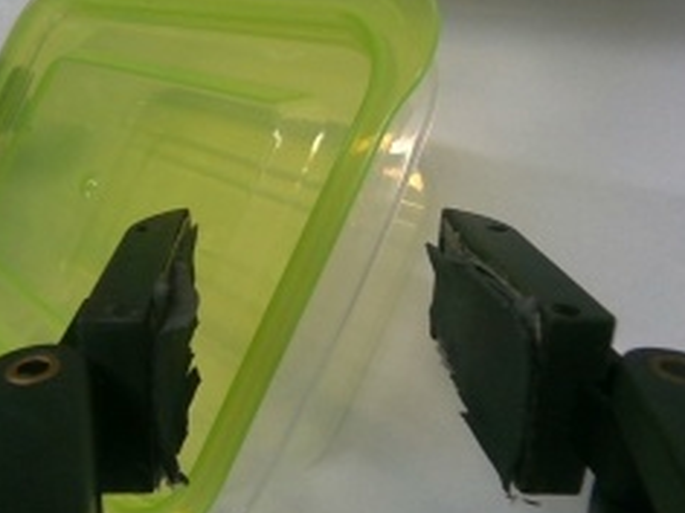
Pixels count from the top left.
closer to camera: the spot at (674, 143) or the spot at (599, 323)? spot at (599, 323)
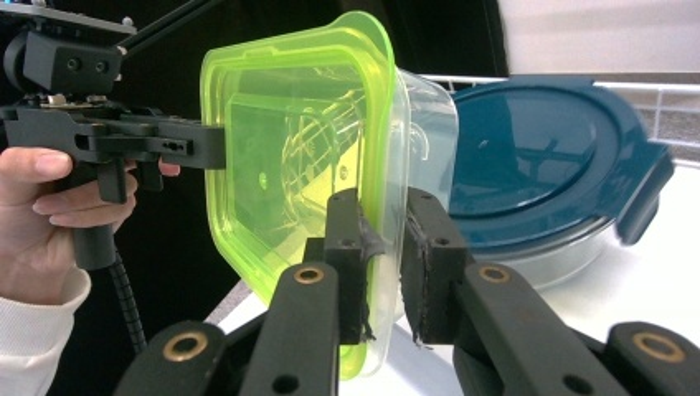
closer to camera: the spot at (20, 154) or the spot at (187, 302)? spot at (20, 154)
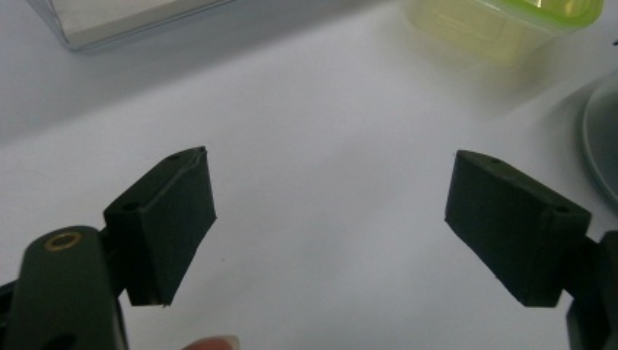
closer to camera: the spot at (481, 206) or the spot at (118, 29)? spot at (481, 206)
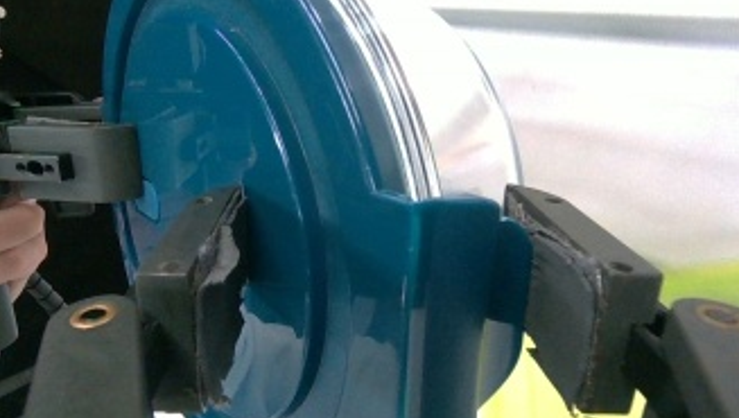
closer to camera: the spot at (661, 37) or the spot at (588, 335)? spot at (588, 335)
